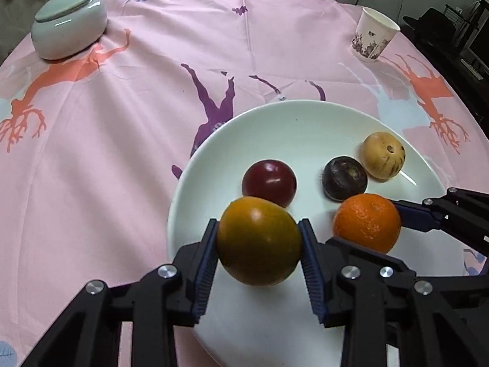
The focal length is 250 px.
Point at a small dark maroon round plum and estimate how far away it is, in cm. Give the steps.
Location: (270, 181)
Edges: (245, 173), (296, 188)
Span in pixels = √((296 − 245)² + (188 − 173)²) = 53 px
True span ≈ 3.8 cm
Depth = focal length × true span ÷ span in pixels = 250 × 3.8 ÷ 53 = 17.9 cm
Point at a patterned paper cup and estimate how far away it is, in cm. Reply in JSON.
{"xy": [376, 31], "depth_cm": 32.6}
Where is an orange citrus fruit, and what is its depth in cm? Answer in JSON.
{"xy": [367, 219], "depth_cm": 14.5}
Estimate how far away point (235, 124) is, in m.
0.199
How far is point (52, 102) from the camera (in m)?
0.220
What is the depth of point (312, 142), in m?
0.230
